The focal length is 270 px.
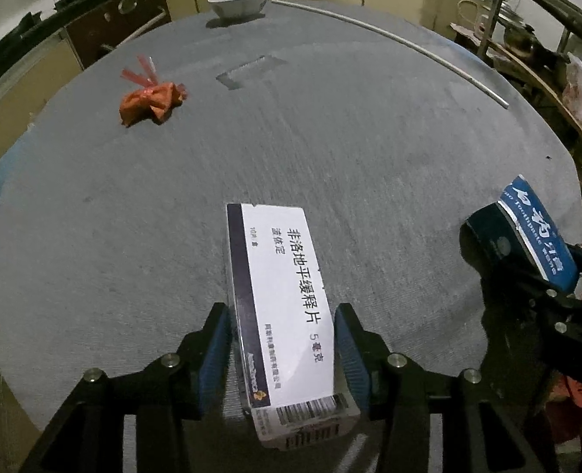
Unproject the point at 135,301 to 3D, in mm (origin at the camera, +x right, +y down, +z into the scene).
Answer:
(-98, 41, 147)

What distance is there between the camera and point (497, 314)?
136 mm

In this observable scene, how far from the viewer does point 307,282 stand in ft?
0.426

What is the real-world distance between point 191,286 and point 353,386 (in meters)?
0.109

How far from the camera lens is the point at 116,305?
14.5 centimetres

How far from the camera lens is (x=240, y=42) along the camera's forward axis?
327 millimetres

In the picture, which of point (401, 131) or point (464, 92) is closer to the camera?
point (401, 131)

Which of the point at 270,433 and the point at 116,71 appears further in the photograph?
the point at 116,71

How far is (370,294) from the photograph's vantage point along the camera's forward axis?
148 mm

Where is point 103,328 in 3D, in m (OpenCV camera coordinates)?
(-0.122, 0.060, 0.137)

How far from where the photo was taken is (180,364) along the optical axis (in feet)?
0.239

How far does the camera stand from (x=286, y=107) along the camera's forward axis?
0.231m

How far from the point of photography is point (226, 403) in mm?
120

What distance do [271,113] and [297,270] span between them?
0.162m

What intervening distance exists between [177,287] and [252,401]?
8.6 cm

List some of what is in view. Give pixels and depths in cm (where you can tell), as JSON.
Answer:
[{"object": "clear packet", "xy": [252, 72]}, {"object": "round bench", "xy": [367, 151], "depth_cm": 20.2}, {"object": "crumpled orange wrapper", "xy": [151, 101], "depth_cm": 22.2}, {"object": "white medicine carton", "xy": [280, 313], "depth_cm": 11.9}]

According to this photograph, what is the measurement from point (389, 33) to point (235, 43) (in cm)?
26.5

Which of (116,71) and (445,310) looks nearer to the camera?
(445,310)
